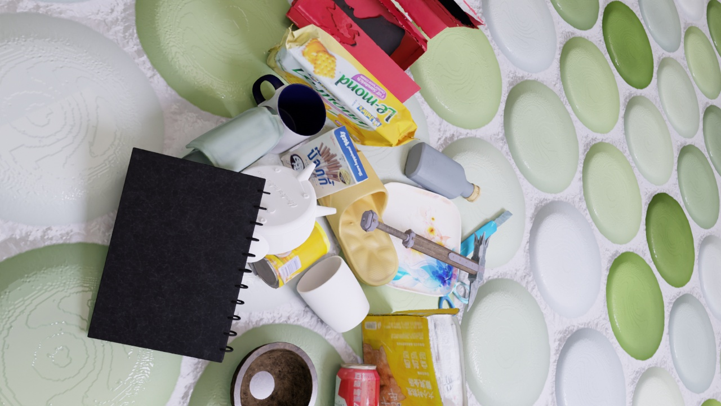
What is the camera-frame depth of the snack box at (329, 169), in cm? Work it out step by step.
Edge pixels: (283, 165), (349, 134)
Real size parallel to the image plane ≈ 10.6 cm
Apparent size = √((349 - 283)² + (165 - 134)²) = 73 px
Focal length ≈ 520 px
Distance = focal length · real size / apparent size = 520 · 10.6 / 73 = 75.5 cm
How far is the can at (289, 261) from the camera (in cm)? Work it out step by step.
Edge pixels: (261, 278), (327, 235)
Real size parallel to the image plane ≈ 11.5 cm
Apparent size = √((327 - 261)² + (278 - 235)²) = 79 px
Distance = focal length · real size / apparent size = 520 · 11.5 / 79 = 75.7 cm
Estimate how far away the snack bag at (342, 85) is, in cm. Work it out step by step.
Edge pixels: (283, 36), (405, 143)
Real size parallel to the image plane ≈ 24.9 cm
Apparent size = √((405 - 283)² + (143 - 36)²) = 162 px
Distance = focal length · real size / apparent size = 520 · 24.9 / 162 = 79.9 cm
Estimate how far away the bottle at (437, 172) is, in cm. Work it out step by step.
Edge pixels: (407, 154), (478, 197)
Real size parallel to the image plane ≈ 15.4 cm
Apparent size = √((478 - 407)² + (197 - 154)²) = 83 px
Distance = focal length · real size / apparent size = 520 · 15.4 / 83 = 96.5 cm
